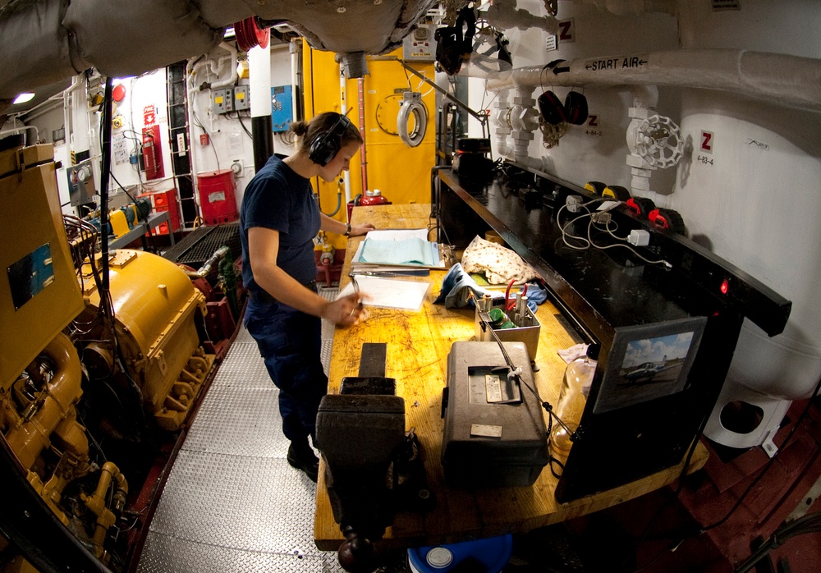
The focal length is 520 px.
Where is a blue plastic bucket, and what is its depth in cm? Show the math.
Location: (461, 552)
Edge pixels: (408, 561), (512, 549)
Apparent size = √((512 − 408)² + (561 − 549)²) = 105 px
Real size ≈ 25.2 cm
Depth = focal length × real size ÷ apparent size = 520 × 25.2 ÷ 105 = 124.8 cm
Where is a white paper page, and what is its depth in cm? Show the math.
Location: (389, 292)
Edge pixels: (343, 288), (424, 295)
Apparent size = √((424 − 343)² + (295 − 288)²) = 81 px
Real size ≈ 27.4 cm
Depth = focal length × real size ÷ apparent size = 520 × 27.4 ÷ 81 = 175.9 cm
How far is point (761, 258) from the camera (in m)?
0.955
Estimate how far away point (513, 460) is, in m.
0.978
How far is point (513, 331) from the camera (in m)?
1.327
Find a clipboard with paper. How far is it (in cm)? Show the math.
Location: (398, 249)
Edge pixels: (356, 249), (439, 250)
Apparent size = √((439 − 356)² + (250 − 249)²) = 83 px
Real size ≈ 32.9 cm
Depth = focal length × real size ÷ apparent size = 520 × 32.9 ÷ 83 = 206.1 cm
